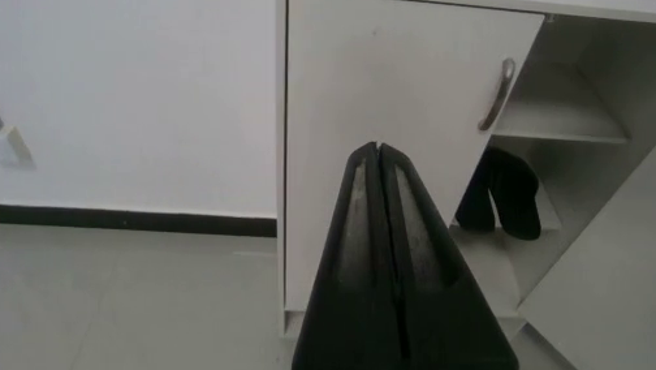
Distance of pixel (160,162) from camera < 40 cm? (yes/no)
No
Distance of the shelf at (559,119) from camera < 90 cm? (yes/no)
Yes
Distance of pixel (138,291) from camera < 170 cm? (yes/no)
Yes
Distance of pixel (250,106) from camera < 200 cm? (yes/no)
Yes
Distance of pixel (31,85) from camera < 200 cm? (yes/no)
Yes
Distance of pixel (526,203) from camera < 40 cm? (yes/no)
No
